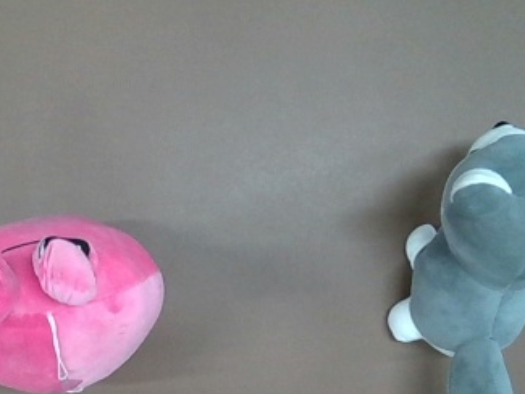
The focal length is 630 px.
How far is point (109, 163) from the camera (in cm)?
58.9
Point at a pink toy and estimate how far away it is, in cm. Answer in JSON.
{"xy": [47, 301], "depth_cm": 44.3}
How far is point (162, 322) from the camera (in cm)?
60.1
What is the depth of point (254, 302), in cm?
59.9
